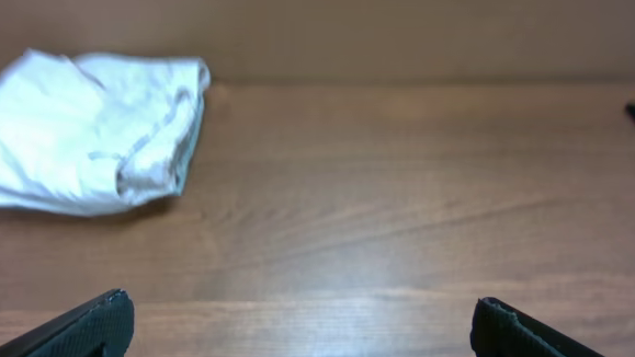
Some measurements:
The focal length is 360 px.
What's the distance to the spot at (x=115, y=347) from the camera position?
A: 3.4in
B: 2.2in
A

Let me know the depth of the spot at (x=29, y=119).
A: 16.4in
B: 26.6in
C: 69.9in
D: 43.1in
A

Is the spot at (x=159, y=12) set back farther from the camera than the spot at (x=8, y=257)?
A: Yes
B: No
A

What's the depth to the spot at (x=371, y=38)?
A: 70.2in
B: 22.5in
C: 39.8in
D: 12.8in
B

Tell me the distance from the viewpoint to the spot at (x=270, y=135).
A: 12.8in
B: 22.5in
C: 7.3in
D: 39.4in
B

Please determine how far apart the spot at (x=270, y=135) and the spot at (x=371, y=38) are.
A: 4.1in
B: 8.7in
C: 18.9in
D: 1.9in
B

